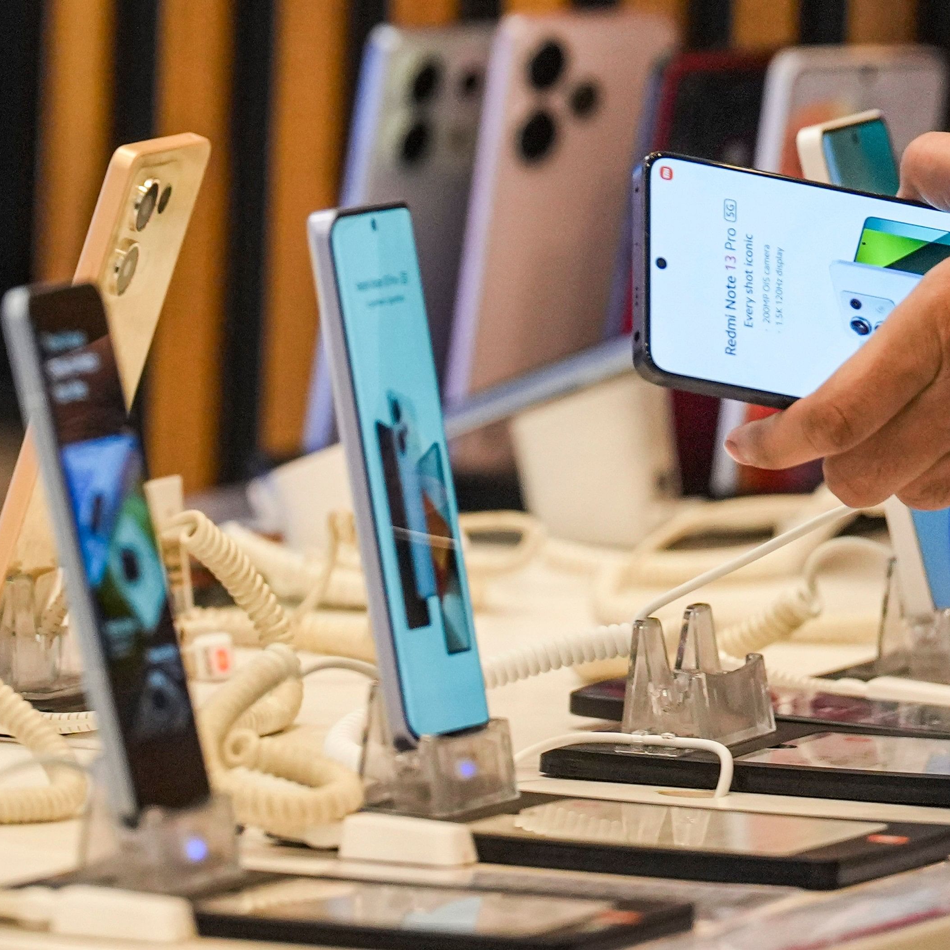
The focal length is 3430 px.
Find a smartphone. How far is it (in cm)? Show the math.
Position in the image: (399, 470)
Opposite edges: (358, 212), (439, 734)
Size in pixels = sqrt((439 - 358)^2 + (734 - 212)^2) = 528 px
Real size: about 14.8 cm
Depth = focal length * real size / size in pixels = 3430 * 14.8 / 528 = 96.1 cm
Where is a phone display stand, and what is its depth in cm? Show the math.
Position in the image: (159, 849)
Opposite edges: (49, 881), (240, 847)
Size in pixels = sqrt((240 - 49)^2 + (881 - 847)^2) = 194 px
Real size: about 5.0 cm
Depth = focal length * real size / size in pixels = 3430 * 5.0 / 194 = 88.4 cm
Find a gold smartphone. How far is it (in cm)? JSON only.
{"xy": [132, 315], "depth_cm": 111.0}
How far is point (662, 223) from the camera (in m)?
1.038
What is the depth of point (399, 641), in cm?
95.4
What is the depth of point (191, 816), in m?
0.898
